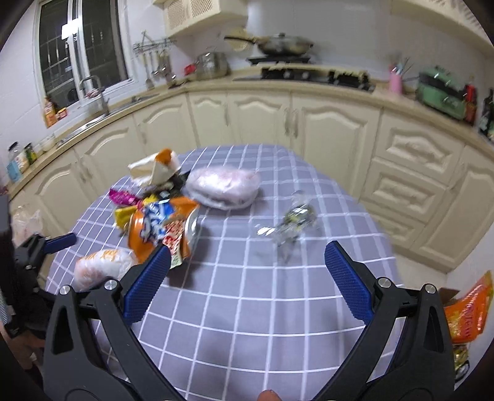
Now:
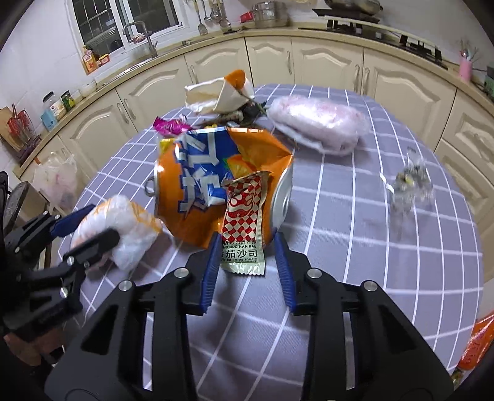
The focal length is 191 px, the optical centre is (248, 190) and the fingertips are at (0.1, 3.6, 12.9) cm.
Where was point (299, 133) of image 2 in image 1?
[208, 197]
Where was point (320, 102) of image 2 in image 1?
[222, 170]
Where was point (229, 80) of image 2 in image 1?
[158, 158]
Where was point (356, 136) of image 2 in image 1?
[251, 191]
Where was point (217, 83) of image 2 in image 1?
[150, 162]
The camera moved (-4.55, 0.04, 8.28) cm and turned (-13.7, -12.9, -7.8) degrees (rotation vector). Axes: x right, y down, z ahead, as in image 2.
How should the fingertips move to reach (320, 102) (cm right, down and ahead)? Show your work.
Match in image 1: (222, 170)
Lens distortion: too large to triangulate
Estimated depth ≈ 17.9 cm
Right of the camera ≈ 7.8 cm
Down from the camera ≈ -9.5 cm
From the fingertips = (right, down, depth) − fingertips = (7.8, -9.5, 17.9) − (0.1, 3.6, 12.9) = (7.7, -13.1, 5.0) cm
Would the fingertips close on that exact spot? no
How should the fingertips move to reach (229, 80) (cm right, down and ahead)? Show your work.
Match in image 1: (158, 158)
Lens distortion: too large to triangulate
Estimated depth ≈ 20.9 cm
Right of the camera ≈ -2.4 cm
Down from the camera ≈ -13.9 cm
From the fingertips = (right, down, depth) − fingertips = (-2.4, -13.9, 20.9) − (0.1, 3.6, 12.9) = (-2.5, -17.5, 8.0) cm
Would the fingertips close on that exact spot? no
